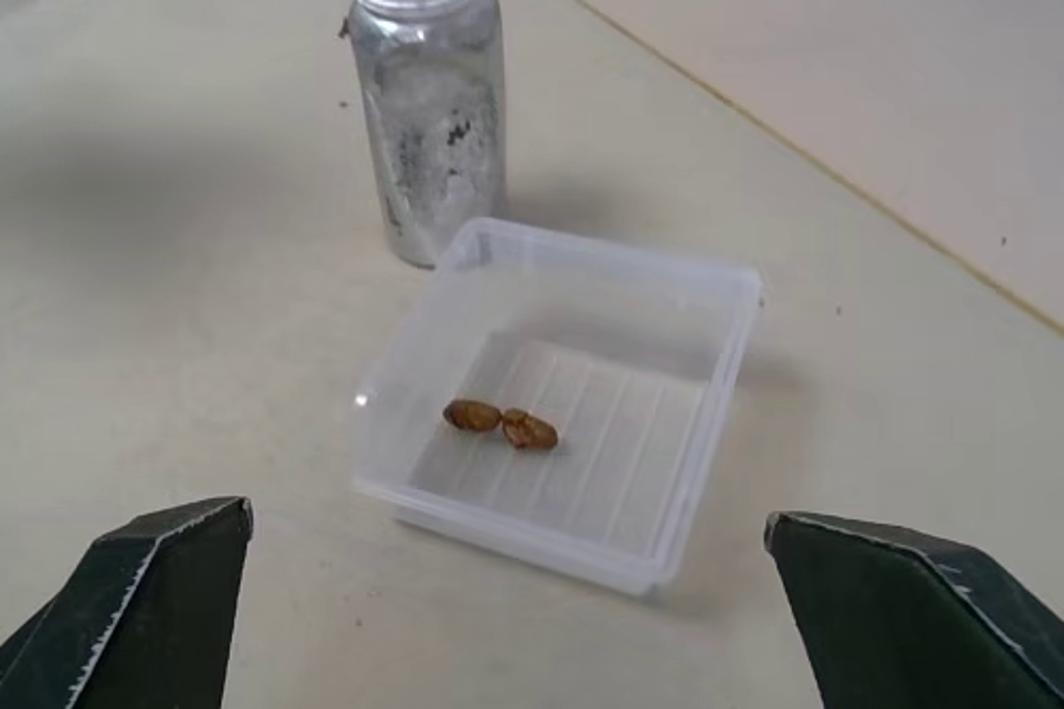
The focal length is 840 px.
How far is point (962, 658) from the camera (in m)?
0.07
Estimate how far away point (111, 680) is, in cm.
6.4
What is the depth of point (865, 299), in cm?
30.6
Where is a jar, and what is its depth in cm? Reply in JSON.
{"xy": [424, 24], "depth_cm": 26.9}
